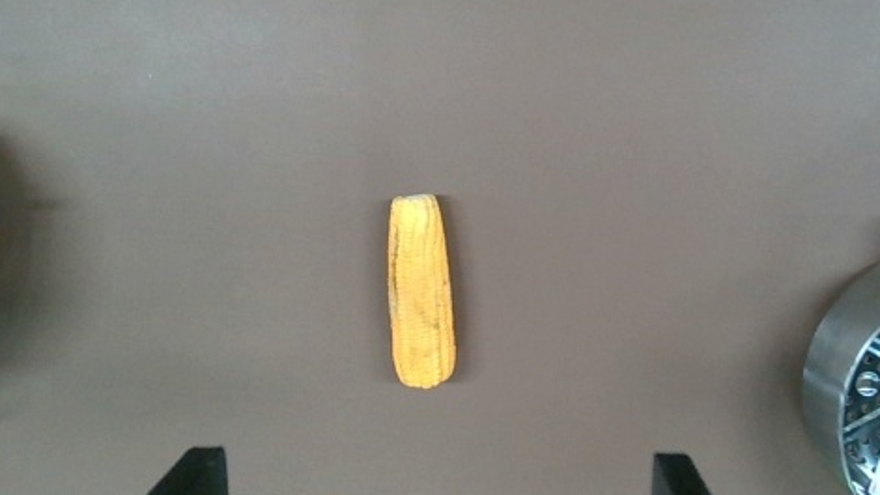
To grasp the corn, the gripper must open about 4.7 cm.
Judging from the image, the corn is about 15.2 cm long.
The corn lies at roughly 56.4 cm from the camera.
